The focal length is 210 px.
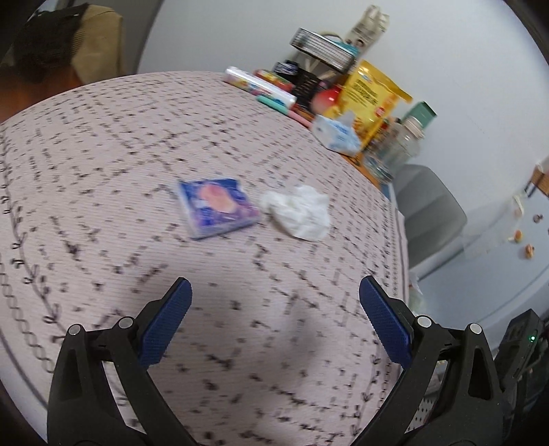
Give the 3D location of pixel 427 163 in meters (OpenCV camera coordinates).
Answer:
(0.743, -0.276, 0.800)

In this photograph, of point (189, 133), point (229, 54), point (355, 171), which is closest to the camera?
point (189, 133)

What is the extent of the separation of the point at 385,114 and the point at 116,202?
74.5cm

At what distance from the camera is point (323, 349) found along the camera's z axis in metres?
0.16

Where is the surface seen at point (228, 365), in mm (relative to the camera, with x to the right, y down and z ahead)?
(-32, 102, 120)

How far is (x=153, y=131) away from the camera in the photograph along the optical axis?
0.732 ft

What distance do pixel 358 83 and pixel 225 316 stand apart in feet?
2.36

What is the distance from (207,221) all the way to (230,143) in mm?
171

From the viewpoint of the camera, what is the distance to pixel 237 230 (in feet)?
0.66

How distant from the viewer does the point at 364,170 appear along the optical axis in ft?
1.86

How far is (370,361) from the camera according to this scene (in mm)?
176

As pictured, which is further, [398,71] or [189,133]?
[398,71]

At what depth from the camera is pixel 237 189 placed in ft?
0.69

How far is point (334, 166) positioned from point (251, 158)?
22.0 cm

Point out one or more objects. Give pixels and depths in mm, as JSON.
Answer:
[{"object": "patterned tablecloth", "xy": [103, 172], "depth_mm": 154}]

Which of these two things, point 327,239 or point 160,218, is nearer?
point 160,218

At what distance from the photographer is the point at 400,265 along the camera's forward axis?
1.105 feet

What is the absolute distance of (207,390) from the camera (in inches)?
3.96
